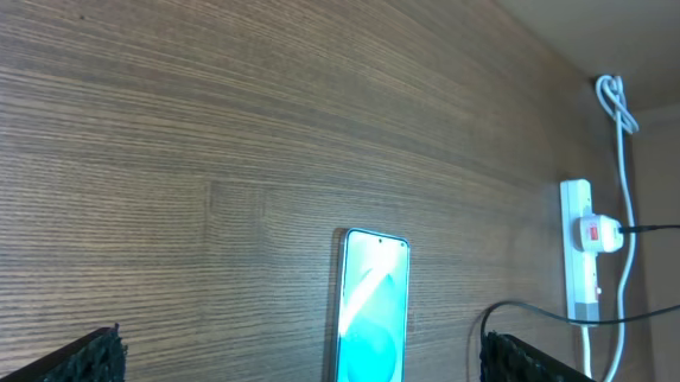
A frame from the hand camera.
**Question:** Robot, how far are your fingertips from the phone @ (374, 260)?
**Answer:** 203 mm.

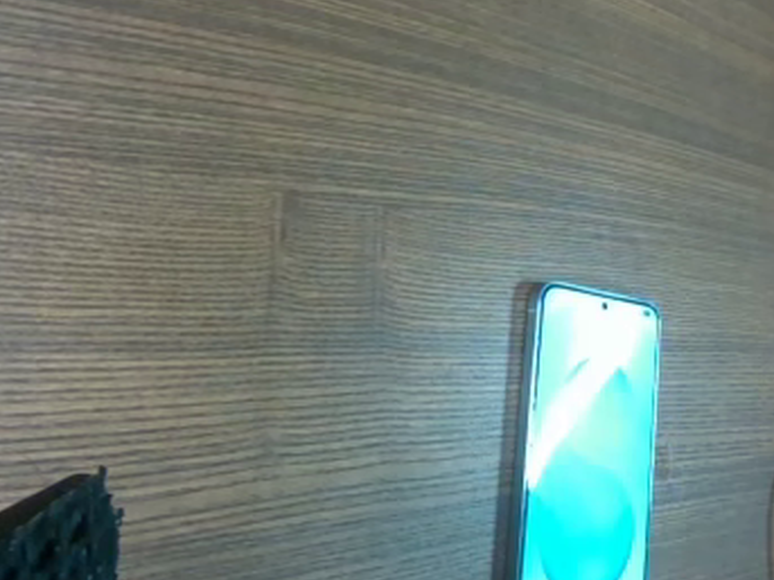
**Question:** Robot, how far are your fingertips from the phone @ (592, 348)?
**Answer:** 203 mm.

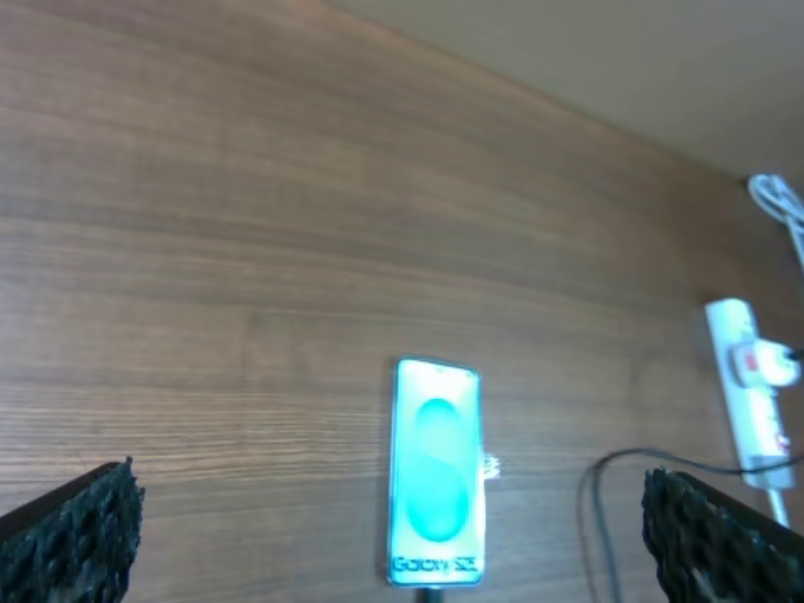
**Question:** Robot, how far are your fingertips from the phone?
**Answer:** 284 mm.

